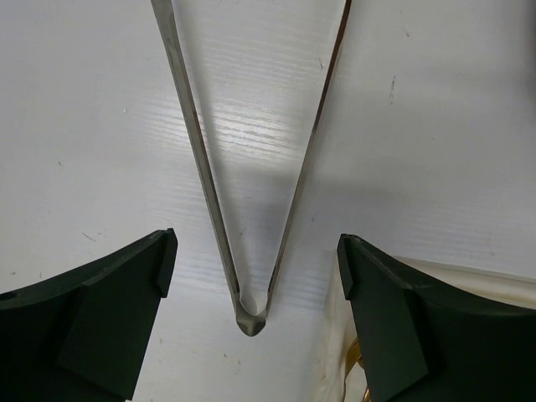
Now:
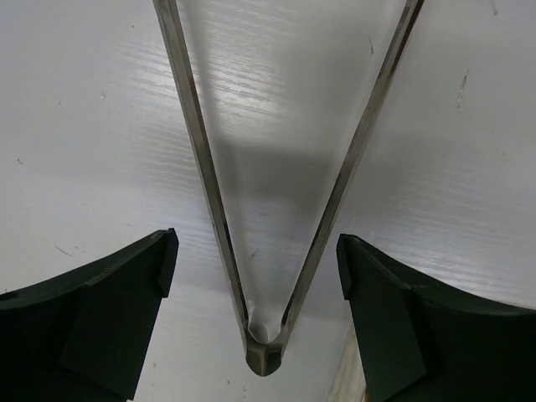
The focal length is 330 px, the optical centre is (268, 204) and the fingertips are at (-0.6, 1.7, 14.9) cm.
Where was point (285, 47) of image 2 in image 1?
[258, 69]
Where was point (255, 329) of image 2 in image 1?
[246, 301]
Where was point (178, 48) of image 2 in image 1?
[180, 70]
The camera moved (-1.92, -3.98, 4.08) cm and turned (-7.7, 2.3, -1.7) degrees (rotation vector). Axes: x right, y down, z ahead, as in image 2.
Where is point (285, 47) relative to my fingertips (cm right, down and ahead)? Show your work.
In image 1: (258, 69)
Lens distortion: small
Corrected for the turn = (258, 69) rotated by (7.7, -2.3, 1.7) degrees = (249, 13)
Parallax in x = 249 - 285 = -36 px
Pixels from centre = 249 - 268 = -19 px
Depth = (focal length * move right - pixels from centre * move ahead) / parallax = (330 * (-1.92) - (-19) * 4.08) / (-36) = (-633.6 - (-77.52)) / (-36) = -556.08 / (-36) = 15.4 cm
Right of the camera = (x - centre x) * depth / focal length = (285 - 268) * 15.4 / 330 = 0.8 cm
Down from the camera = (y - centre y) * depth / focal length = (47 - 204) * 15.4 / 330 = -7.3 cm
Offset = (right, down, depth) - fingertips = (0.8, -7.3, 15.4) - (-0.6, 1.7, 14.9) = (1.4, -9.0, 0.5) cm
Would closing now pinch that exact spot? no
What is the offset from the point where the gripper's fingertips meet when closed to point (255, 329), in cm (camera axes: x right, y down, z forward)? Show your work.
In image 1: (246, 301)
Lens distortion: small
Corrected for the turn = (246, 301) rotated by (7.7, -2.3, 1.7) degrees = (231, 254)
Parallax in y = 254 - 329 = -75 px
Pixels from centre = 254 - 204 = 50 px
Depth = (focal length * move down - pixels from centre * move ahead) / parallax = (330 * (-3.98) - 50 * 4.08) / (-75) = (-1313.4 - 204) / (-75) = -1517.4 / (-75) = 20.2 cm
Right of the camera = (x - centre x) * depth / focal length = (255 - 268) * 20.2 / 330 = -0.8 cm
Down from the camera = (y - centre y) * depth / focal length = (329 - 204) * 20.2 / 330 = 7.7 cm
Offset = (right, down, depth) - fingertips = (-0.8, 7.7, 20.2) - (-0.6, 1.7, 14.9) = (-0.2, 6.0, 5.3) cm
Would closing now pinch that exact spot? no
